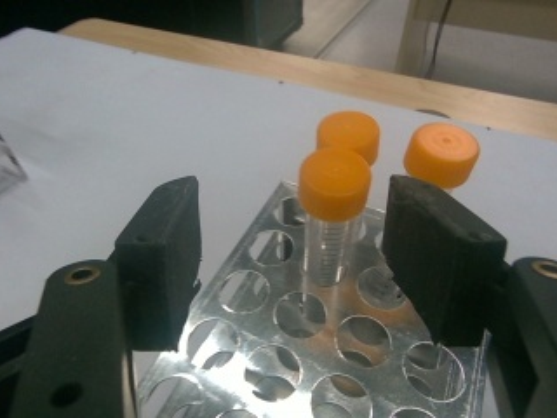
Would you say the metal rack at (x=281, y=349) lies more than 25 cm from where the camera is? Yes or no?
no
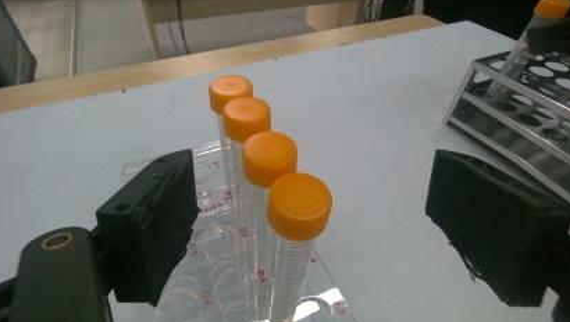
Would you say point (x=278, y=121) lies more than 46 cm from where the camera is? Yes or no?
no
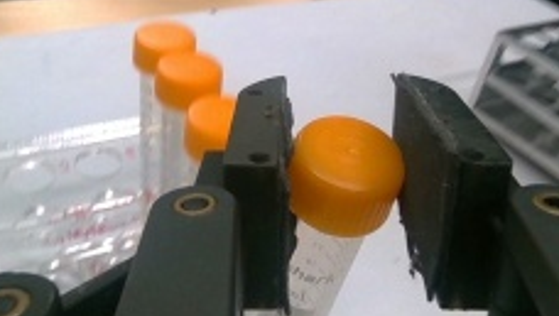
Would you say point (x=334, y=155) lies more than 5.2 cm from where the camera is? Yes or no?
yes
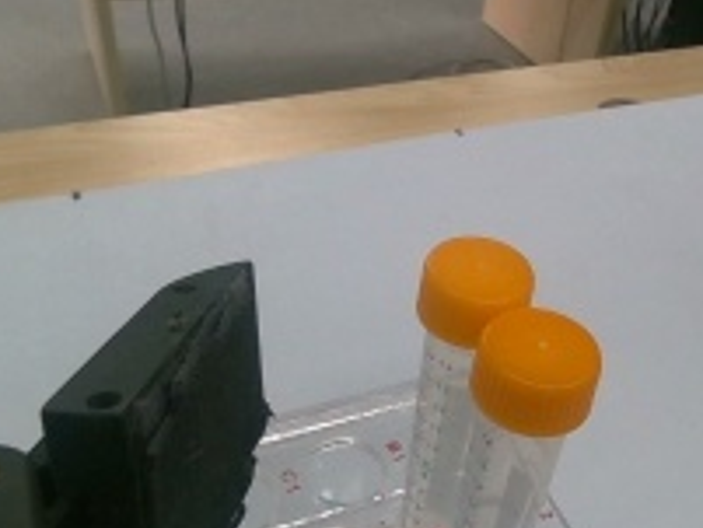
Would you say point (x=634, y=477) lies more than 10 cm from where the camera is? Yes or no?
yes
